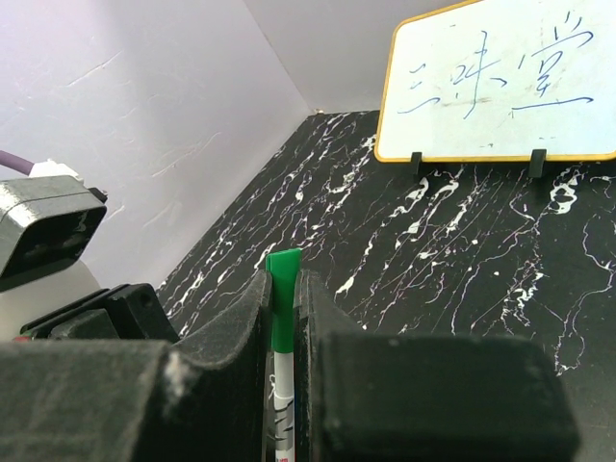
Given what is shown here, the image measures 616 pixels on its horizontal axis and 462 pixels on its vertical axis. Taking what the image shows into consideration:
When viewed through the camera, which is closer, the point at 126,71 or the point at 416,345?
the point at 416,345

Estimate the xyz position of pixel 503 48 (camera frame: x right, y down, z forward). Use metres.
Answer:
(0.233, -0.222, 0.446)

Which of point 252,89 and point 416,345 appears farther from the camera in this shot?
point 252,89

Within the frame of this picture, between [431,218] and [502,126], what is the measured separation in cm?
13.2

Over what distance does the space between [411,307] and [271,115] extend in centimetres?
57.9

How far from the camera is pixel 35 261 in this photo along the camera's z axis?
15.8 centimetres

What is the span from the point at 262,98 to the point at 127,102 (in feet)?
0.90

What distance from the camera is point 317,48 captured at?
2.378ft

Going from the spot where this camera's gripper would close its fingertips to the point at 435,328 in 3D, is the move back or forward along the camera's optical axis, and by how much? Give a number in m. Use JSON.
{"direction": "forward", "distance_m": 0.219}

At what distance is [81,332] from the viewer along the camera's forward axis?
5.99 inches

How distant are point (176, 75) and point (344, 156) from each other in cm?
34.0

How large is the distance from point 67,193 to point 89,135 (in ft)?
1.79

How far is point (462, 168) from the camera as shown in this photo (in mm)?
495

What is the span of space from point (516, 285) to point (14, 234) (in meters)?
0.38

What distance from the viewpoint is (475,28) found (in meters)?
0.47

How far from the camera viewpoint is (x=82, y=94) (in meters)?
0.60

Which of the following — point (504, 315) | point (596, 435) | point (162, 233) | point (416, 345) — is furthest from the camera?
point (162, 233)

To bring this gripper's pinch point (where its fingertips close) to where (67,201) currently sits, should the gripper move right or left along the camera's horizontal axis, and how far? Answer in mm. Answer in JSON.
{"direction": "left", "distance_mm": 91}

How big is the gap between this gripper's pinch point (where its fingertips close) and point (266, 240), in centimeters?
47.7

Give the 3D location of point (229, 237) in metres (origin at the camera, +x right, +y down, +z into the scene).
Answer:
(-0.143, 0.005, 0.686)

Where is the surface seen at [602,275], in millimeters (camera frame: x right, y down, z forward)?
(252, 35, 321)

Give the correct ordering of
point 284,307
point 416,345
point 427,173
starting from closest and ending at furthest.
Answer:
point 416,345, point 284,307, point 427,173

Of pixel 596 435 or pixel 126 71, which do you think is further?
pixel 126 71

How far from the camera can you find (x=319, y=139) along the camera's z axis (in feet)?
2.50

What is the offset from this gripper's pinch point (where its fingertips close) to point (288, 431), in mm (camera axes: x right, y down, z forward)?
(0, 65, 7)

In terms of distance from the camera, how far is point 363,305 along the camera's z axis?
432 mm

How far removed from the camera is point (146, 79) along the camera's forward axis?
25.86 inches
